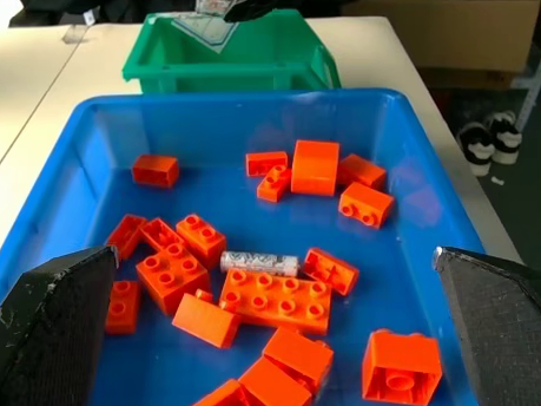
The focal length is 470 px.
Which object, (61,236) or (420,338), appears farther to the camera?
(61,236)

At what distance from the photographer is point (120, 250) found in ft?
0.890

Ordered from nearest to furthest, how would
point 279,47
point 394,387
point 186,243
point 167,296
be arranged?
1. point 394,387
2. point 167,296
3. point 186,243
4. point 279,47

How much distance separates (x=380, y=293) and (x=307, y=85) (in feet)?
0.524

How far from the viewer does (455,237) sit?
0.228 m

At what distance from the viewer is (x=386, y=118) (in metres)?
0.338

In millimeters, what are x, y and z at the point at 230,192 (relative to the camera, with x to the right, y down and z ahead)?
(-29, -7, 334)

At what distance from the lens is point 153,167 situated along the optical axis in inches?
13.12

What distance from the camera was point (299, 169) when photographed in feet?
1.031

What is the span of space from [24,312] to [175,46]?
39.7cm

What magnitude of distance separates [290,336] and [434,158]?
5.24 inches

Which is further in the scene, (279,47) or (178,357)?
(279,47)

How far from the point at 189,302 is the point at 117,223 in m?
0.102

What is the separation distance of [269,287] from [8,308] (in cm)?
19.7

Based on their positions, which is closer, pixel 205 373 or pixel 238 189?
pixel 205 373

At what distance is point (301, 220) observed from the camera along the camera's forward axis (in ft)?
1.026

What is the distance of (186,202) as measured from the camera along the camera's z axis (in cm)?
32.6

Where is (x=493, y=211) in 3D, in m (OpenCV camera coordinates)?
(0.151, 0.006, 0.326)

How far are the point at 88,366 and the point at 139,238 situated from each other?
0.215 metres

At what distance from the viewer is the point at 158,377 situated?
0.731ft

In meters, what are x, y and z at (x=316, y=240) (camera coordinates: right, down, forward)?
(0.029, 0.024, 0.298)

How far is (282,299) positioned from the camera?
0.819 feet

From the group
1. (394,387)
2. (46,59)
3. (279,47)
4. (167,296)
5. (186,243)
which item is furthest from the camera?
(46,59)
